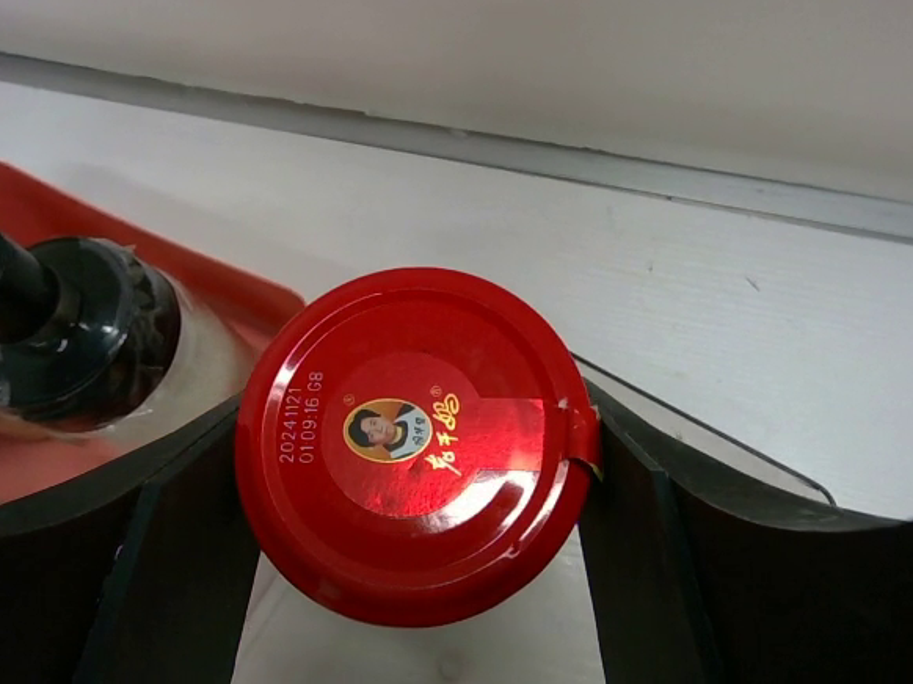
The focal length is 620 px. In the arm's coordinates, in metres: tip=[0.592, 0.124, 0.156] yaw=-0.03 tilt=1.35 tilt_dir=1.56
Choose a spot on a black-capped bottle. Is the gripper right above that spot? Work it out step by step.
Black-capped bottle: at (54, 336)
Where the gripper would land: (423, 392)
Error right in the image ≈ -0.101 m
Error up in the image ≈ 0.020 m
Image right, in the arm's axes = (cos(yaw), sin(yaw)) = (cos(-0.03), sin(-0.03)) = (1.000, -0.030)
Image up, in the arm's axes = (-sin(yaw), cos(yaw)) = (0.030, 1.000)
Move = error right × image right + error up × image up = -0.101 × (1.000, -0.030) + 0.020 × (0.030, 1.000) = (-0.100, 0.023) m
New position = tip + move = (0.592, 0.124) + (-0.100, 0.023) = (0.492, 0.147) m
Length of the move = √((-0.100)² + 0.023²) = 0.103 m
Lined up (within 0.02 m)? 0.103 ≥ 0.02, so no
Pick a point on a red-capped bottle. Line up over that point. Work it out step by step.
Red-capped bottle: at (411, 441)
Where the gripper would land: (423, 392)
Error right in the image ≈ 0.004 m
Error up in the image ≈ -0.023 m
Image right, in the arm's axes = (cos(yaw), sin(yaw)) = (cos(-0.03), sin(-0.03)) = (1.000, -0.030)
Image up, in the arm's axes = (-sin(yaw), cos(yaw)) = (0.030, 1.000)
Move = error right × image right + error up × image up = 0.004 × (1.000, -0.030) + (-0.023) × (0.030, 1.000) = (0.003, -0.023) m
New position = tip + move = (0.592, 0.124) + (0.003, -0.023) = (0.595, 0.101) m
Length of the move = √(0.003² + (-0.023)²) = 0.023 m
Lined up before the move (within 0.02 m)? 0.023 ≥ 0.02, so no
